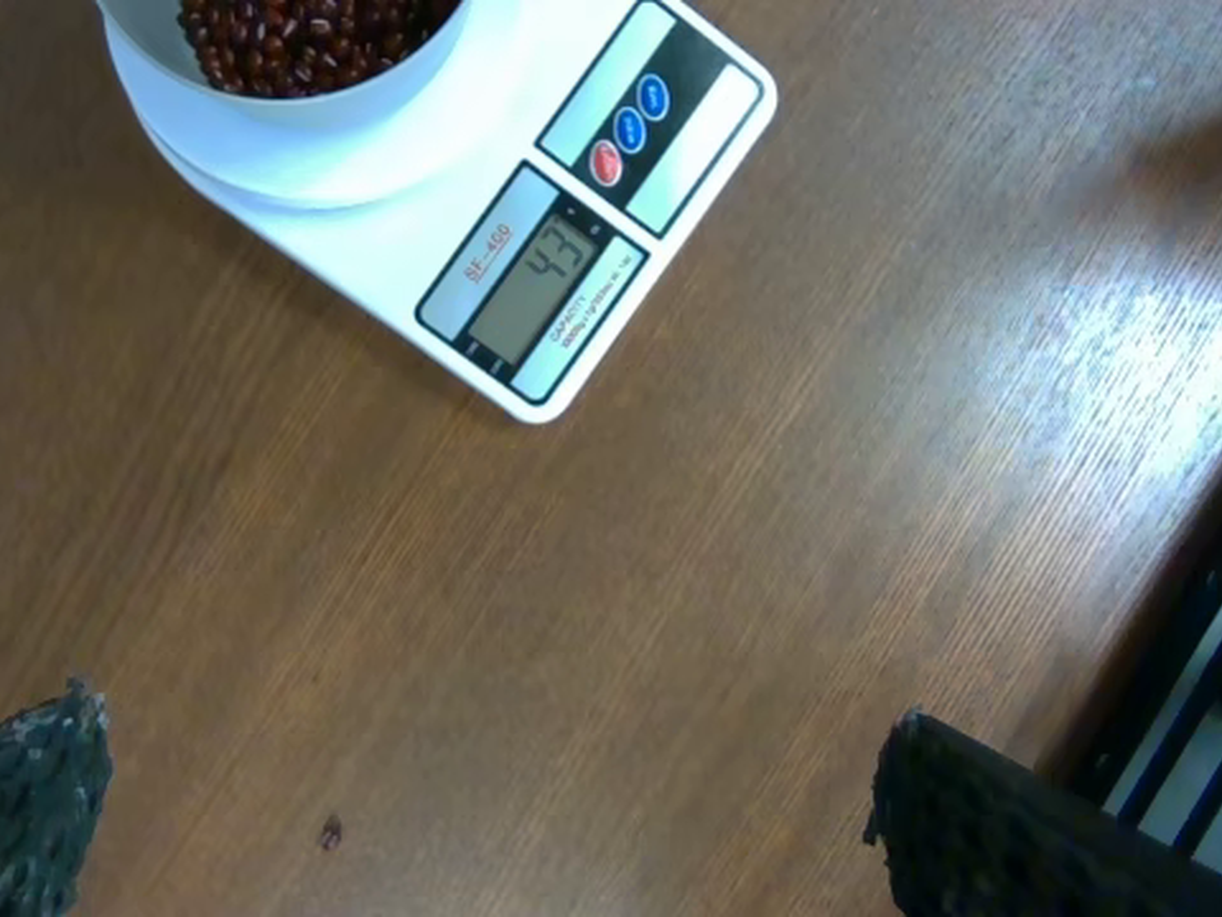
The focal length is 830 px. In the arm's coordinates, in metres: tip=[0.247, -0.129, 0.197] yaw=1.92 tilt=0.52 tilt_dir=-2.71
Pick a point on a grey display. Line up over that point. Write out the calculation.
Grey display: pixel (535, 263)
Spot straight below the gripper: (528, 585)
Gap right in the image ≈ 0.002 m
Gap up in the image ≈ 0.114 m
Image right, in the arm's axes = (cos(yaw), sin(yaw)) = (cos(1.92), sin(1.92)) = (-0.342, 0.940)
Image up, in the arm's axes = (-sin(yaw), cos(yaw)) = (-0.940, -0.342)
Move = gap right * image right + gap up * image up = 0.002 * (-0.342, 0.940) + 0.114 * (-0.940, -0.342) = (-0.108, -0.037) m
Target = tip + move = (0.247, -0.129) + (-0.108, -0.037) = (0.139, -0.166) m
Distance to move = sqrt((-0.108)^2 + (-0.037)^2) = 0.114 m
Lined up before the move (within 0.02 m)? 0.114 >= 0.02, so no
